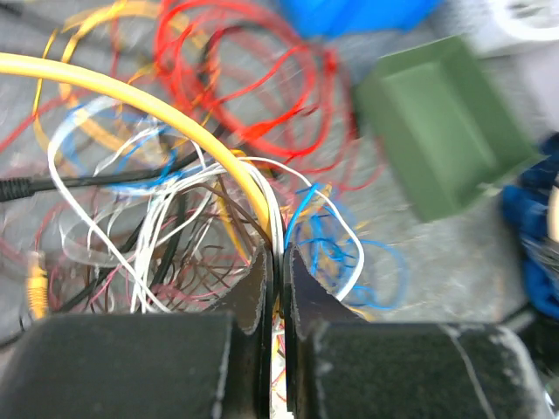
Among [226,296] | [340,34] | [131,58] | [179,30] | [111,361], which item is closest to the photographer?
[111,361]

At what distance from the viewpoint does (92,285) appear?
0.272 m

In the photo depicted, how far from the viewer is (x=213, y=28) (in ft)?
1.249

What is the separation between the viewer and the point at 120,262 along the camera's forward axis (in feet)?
0.928

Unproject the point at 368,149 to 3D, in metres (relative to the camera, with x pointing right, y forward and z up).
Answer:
(0.103, 0.419, 0.075)

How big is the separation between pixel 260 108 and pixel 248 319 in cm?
33.5

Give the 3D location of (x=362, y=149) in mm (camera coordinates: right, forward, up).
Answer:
(96, 416, 75)

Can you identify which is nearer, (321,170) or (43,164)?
(43,164)

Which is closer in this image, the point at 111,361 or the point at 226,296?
the point at 111,361

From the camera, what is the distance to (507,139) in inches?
18.48

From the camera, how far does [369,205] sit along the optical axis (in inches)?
15.71

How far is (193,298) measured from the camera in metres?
0.300

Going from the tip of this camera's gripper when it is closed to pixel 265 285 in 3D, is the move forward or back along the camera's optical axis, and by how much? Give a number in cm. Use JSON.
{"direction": "back", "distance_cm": 5.1}

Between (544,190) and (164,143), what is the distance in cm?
51.6

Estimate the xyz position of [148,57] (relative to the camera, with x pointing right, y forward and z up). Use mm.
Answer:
(-137, 343, 156)

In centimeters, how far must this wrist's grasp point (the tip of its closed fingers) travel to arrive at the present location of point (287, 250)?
1.8

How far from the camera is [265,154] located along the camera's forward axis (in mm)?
362

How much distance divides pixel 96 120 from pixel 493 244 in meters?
0.494

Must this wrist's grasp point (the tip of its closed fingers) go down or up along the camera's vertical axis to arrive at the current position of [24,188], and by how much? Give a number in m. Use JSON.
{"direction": "up", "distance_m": 0.036}

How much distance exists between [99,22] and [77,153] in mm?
140

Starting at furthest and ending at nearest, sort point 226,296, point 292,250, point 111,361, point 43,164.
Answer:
point 43,164
point 292,250
point 226,296
point 111,361

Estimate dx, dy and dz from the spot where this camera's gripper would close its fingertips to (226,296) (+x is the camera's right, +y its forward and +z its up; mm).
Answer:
(-14, -59, -4)

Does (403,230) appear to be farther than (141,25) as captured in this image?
Yes

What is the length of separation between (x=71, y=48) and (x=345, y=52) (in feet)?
1.033

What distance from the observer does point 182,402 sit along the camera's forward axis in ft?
0.094

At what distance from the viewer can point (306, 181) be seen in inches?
14.65

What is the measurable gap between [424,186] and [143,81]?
322mm
